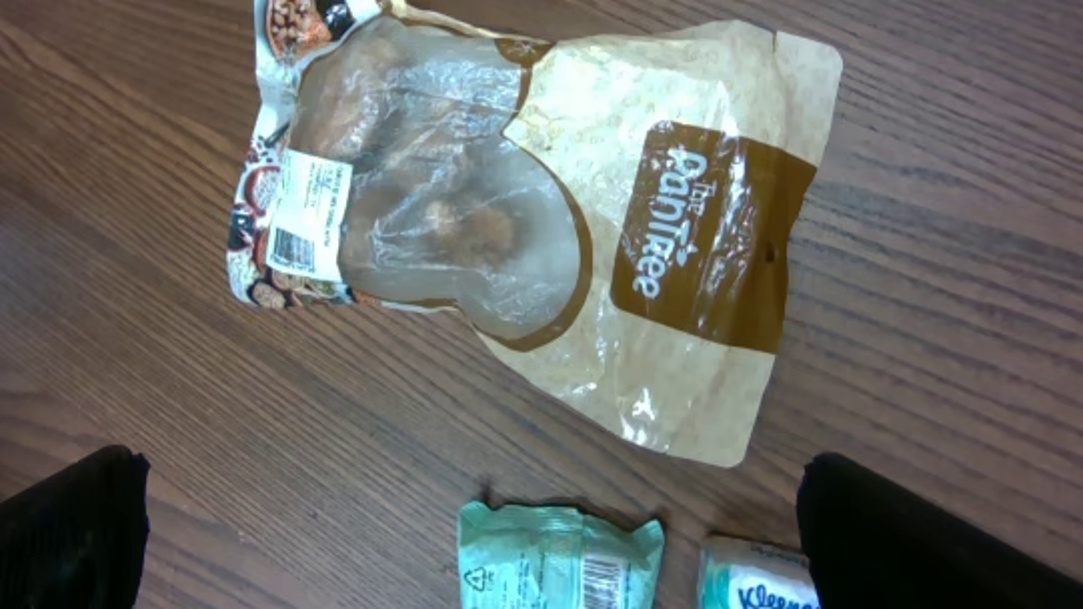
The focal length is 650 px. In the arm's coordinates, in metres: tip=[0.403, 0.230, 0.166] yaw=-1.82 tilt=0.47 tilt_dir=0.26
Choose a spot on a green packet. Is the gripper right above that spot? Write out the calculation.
Green packet: pixel (549, 557)
Spot straight below the gripper: (584, 335)
Offset right in the image ≈ -0.014 m
Offset up in the image ≈ -0.088 m
Image right, in the arm's axes = (cos(yaw), sin(yaw)) = (cos(-1.82), sin(-1.82)) = (-0.247, -0.969)
Image up, in the arm's axes = (-sin(yaw), cos(yaw)) = (0.969, -0.247)
Move = offset right × image right + offset up × image up = -0.014 × (-0.247, -0.969) + (-0.088) × (0.969, -0.247) = (-0.082, 0.035) m
Goal = tip + move = (0.403, 0.230) + (-0.082, 0.035) = (0.321, 0.265) m
Distance to move = √((-0.082)² + 0.035²) = 0.089 m
Lined up (within 0.02 m)? 0.089 ≥ 0.02, so no
